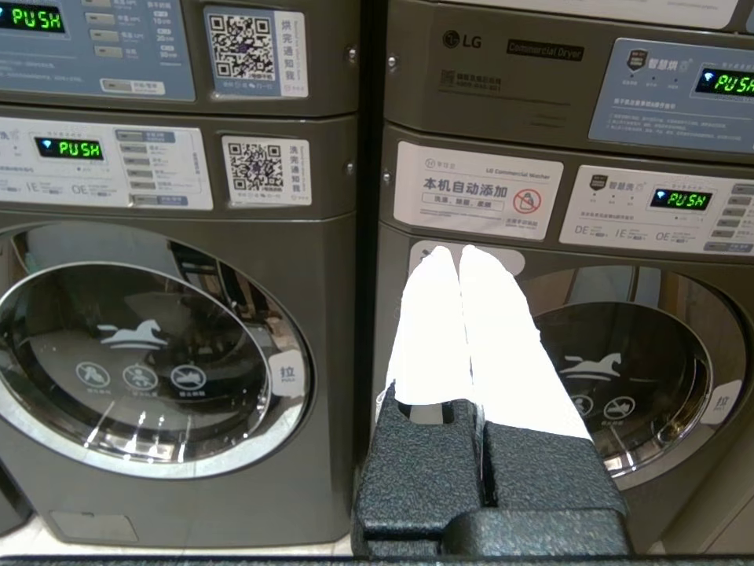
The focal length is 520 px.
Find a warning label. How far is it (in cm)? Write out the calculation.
Location: (466, 191)
Opposite edges: (396, 181), (552, 202)
Size in pixels = √((552 − 396)² + (202 − 181)²) = 157 px
Physical size ≈ 18.8 cm
Distance from the camera = focal length × physical size ÷ size in pixels = 520 × 18.8 ÷ 157 = 62.3 cm
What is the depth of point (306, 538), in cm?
113.2
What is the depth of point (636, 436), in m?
0.908
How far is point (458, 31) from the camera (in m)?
0.510
